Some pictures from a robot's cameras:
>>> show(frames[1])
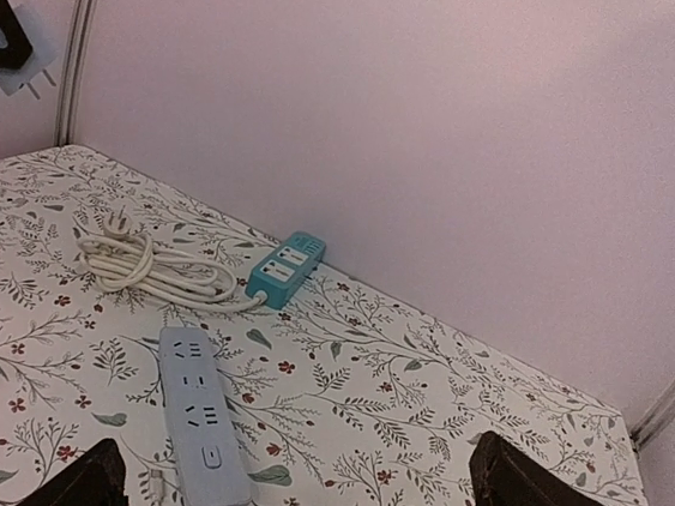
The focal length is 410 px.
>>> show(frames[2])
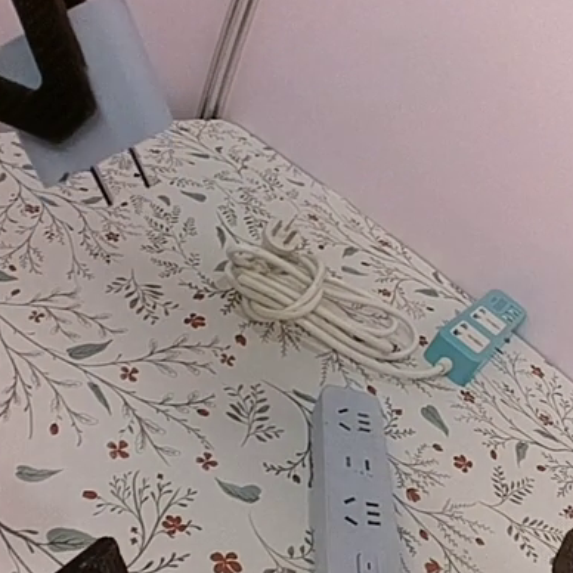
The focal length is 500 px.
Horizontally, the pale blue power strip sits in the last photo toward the right.
